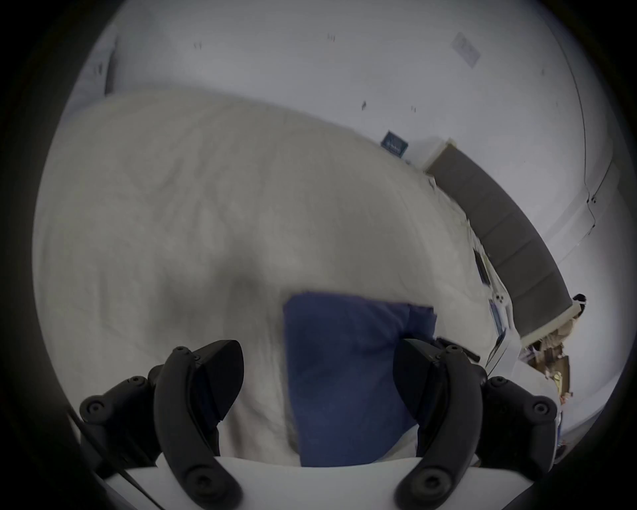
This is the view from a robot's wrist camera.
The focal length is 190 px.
Q: Based on this photo, what's the distance between the point at (280, 418) and the point at (399, 128)? (in cm)
A: 131.6
Q: how much farther is the point at (373, 181) compared to the point at (280, 418)
(in cm)
A: 35.1
Q: What's the z-distance of the point at (399, 128) from the camera? (in cm)
A: 91.0
Q: Where along the depth axis is the point at (307, 113), counting from the camera? (in cm)
A: 77.0
